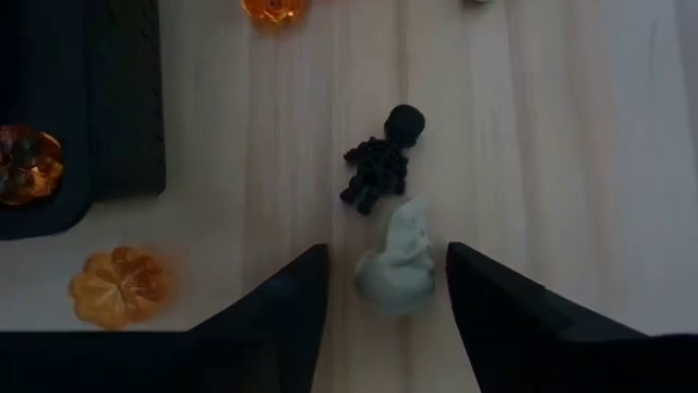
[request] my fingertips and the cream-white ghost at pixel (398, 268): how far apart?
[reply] about 15 mm
